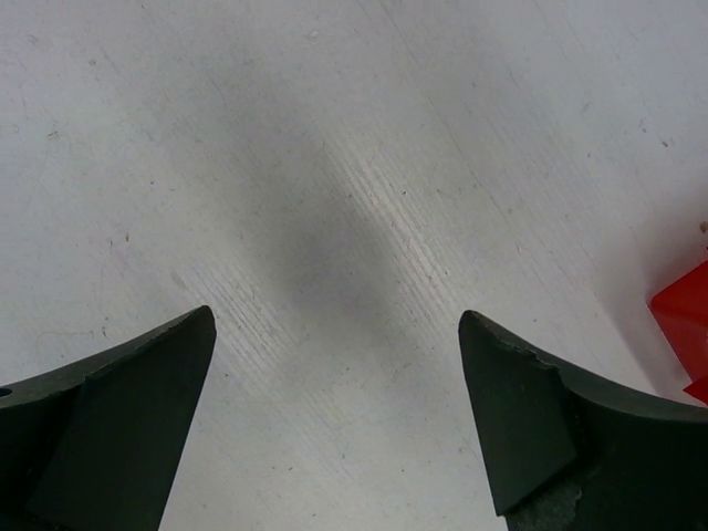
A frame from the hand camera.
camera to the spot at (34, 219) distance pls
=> Somewhere near 24.0 centimeters.
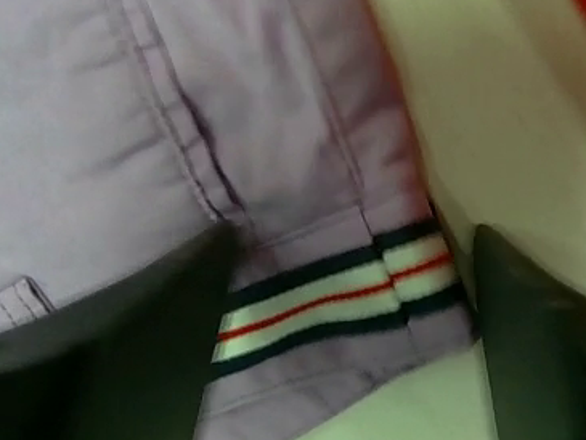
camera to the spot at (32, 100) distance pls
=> Somewhere near 15.3 centimeters.
